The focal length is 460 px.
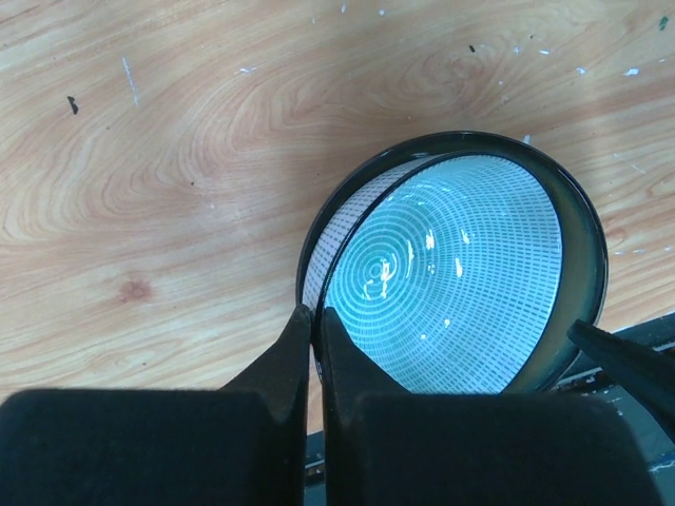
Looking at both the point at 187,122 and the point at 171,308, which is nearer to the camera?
the point at 187,122

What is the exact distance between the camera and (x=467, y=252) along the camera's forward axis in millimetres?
194

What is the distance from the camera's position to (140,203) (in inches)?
8.85

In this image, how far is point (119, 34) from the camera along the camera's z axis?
0.674 ft

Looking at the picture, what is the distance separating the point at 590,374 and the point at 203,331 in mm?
232

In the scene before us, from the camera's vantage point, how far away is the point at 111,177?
22.0 centimetres

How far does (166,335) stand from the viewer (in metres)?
0.24

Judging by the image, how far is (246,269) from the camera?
0.24 metres

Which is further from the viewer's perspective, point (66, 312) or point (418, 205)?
point (66, 312)

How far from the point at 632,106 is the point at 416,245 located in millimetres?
142

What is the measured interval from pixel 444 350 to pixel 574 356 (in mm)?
51

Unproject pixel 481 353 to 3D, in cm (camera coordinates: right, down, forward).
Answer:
(6.1, 4.3, 19.4)

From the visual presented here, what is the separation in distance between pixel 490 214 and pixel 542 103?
87 mm

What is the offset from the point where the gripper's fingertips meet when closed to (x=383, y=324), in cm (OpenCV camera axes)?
(2.7, 1.0, 4.7)

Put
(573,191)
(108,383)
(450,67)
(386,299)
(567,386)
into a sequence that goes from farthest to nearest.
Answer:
(567,386)
(108,383)
(450,67)
(386,299)
(573,191)

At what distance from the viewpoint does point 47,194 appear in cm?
21.9

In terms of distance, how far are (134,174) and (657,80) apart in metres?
0.27

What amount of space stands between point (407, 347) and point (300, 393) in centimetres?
12.2

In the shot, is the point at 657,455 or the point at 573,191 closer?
the point at 573,191

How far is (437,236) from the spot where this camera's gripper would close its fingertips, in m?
0.07

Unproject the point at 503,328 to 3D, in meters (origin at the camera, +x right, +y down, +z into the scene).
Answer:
(0.069, 0.032, 0.193)

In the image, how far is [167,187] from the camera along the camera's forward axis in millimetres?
224

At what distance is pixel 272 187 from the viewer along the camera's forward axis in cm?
22.9

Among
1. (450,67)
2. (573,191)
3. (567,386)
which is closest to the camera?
(573,191)

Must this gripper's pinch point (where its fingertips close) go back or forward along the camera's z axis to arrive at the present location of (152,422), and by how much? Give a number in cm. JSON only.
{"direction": "back", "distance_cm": 11.7}

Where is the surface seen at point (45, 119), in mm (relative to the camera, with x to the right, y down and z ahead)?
(-140, -64, 211)

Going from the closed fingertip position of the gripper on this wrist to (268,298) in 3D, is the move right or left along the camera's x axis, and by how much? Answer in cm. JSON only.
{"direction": "left", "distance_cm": 3.0}
